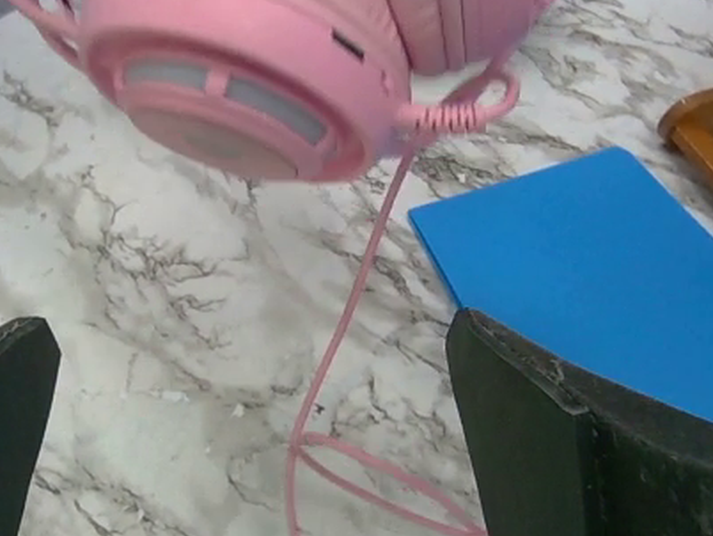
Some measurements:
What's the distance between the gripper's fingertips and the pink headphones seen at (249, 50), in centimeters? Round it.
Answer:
~7 centimeters
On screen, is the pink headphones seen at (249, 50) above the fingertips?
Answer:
yes
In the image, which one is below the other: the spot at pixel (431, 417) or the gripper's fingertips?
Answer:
the spot at pixel (431, 417)
